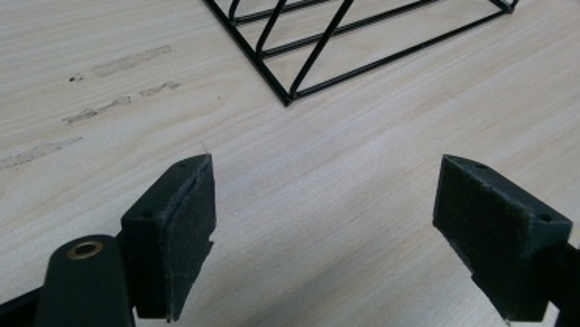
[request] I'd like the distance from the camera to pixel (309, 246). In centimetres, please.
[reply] Roughly 13.4cm from the viewpoint.
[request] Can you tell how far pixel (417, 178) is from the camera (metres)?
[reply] Its depth is about 0.155m.
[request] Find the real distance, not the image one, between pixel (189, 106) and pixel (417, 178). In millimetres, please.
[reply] The distance is about 112mm.
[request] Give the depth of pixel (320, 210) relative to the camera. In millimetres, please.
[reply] 142mm, roughly.
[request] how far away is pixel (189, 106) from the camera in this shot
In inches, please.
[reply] Maybe 6.4in.
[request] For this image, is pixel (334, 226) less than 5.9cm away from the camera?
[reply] no
